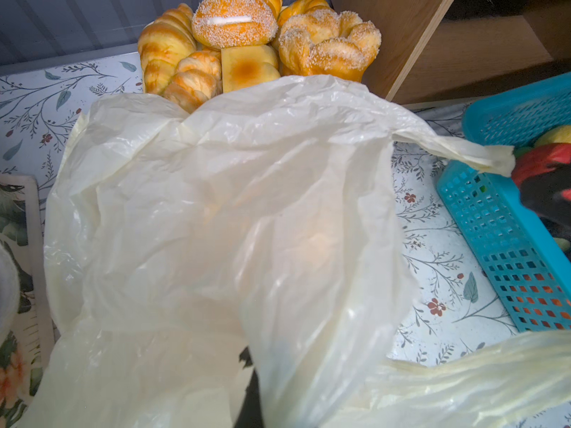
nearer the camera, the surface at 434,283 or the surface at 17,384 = The surface at 17,384.
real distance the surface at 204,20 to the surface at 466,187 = 36 cm.
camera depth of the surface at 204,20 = 30 cm.
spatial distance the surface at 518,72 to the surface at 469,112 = 26 cm.
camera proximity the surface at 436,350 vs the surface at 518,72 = The surface at 436,350.
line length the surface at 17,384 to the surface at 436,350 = 40 cm.
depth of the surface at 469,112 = 24 cm.
